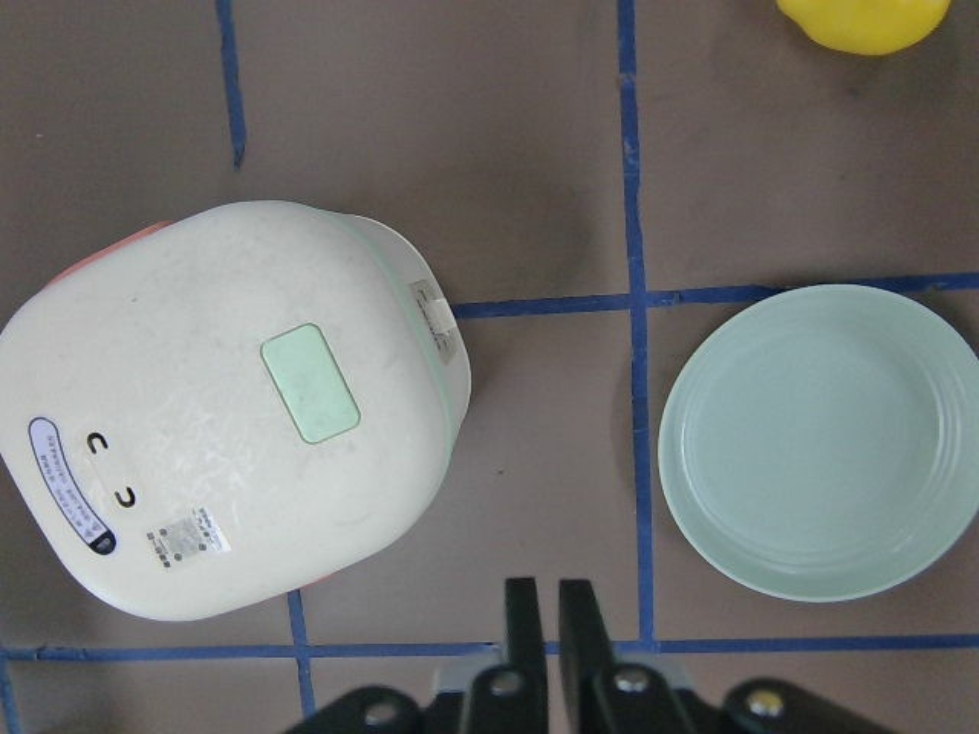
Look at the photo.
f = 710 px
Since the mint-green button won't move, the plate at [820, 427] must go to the left in the image to meet it.
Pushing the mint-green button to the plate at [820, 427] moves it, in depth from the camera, farther
